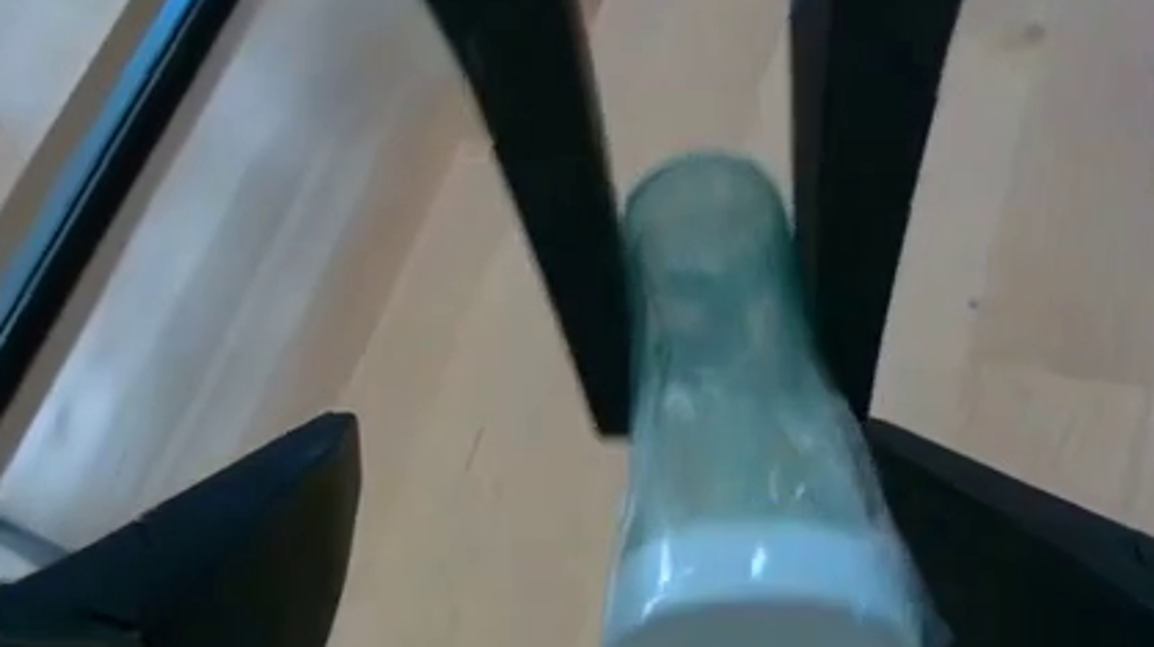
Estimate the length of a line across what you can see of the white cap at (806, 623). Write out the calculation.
True span ≈ 2.6 cm
Opposite edges: (604, 623), (918, 623)
Span in pixels = 918 - 604 = 314 px
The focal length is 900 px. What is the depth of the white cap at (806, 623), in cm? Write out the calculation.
Distance from the camera = focal length × true span / span in pixels = 900 × 2.6 / 314 = 7.5 cm
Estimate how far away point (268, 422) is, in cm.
40.5
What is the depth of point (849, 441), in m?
0.084
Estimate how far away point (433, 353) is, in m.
0.378
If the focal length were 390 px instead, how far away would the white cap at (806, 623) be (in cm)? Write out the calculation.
Distance from the camera = focal length × true span / span in pixels = 390 × 2.6 / 314 = 3.2 cm
